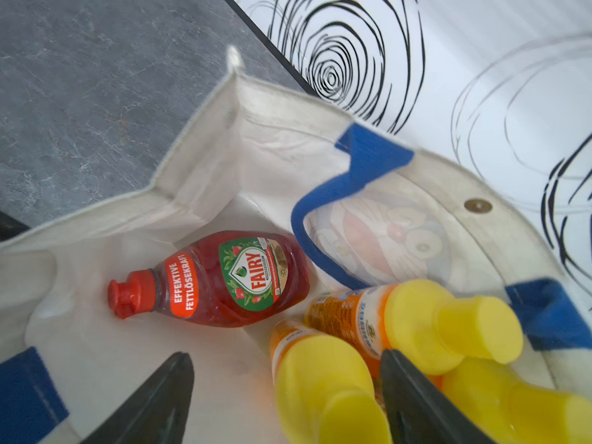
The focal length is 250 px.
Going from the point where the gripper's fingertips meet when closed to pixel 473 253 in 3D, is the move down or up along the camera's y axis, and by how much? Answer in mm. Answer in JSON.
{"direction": "up", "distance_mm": 30}

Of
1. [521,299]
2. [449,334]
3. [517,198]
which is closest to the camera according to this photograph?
[449,334]

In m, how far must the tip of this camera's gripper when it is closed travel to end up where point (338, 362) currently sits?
0.053

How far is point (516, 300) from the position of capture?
163mm

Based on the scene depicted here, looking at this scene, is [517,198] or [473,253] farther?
[517,198]

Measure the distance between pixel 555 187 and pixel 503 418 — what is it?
0.314 meters

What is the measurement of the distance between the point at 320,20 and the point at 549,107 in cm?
33.6

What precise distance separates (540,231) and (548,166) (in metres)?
0.092

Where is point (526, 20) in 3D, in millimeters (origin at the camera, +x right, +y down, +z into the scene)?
(237, -194, 266)

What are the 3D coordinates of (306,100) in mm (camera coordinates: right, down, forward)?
(5, -64, 140)

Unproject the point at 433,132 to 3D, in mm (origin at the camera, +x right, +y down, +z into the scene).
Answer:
(209, -128, 389)

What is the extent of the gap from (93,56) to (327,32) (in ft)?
1.225

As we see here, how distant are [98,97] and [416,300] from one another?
1.523 ft

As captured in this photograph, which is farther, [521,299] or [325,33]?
[325,33]

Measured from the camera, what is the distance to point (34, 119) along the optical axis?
1.039 feet

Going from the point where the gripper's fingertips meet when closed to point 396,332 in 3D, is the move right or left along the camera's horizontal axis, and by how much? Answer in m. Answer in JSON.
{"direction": "right", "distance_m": 0.066}

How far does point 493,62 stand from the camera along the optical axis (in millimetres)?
301

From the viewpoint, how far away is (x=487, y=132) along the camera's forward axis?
1.121 ft

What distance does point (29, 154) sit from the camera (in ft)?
0.993

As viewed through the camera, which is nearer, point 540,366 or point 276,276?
point 540,366

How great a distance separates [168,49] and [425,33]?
39.2 centimetres

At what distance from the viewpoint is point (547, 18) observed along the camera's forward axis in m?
0.256

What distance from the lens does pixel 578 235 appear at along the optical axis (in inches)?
13.14

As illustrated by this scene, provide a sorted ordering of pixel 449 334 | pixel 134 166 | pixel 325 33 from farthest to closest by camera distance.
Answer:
pixel 325 33, pixel 134 166, pixel 449 334

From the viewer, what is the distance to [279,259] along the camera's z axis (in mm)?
270

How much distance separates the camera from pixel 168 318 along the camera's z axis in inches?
8.91

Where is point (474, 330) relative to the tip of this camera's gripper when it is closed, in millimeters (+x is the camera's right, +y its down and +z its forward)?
(91, 0, 31)
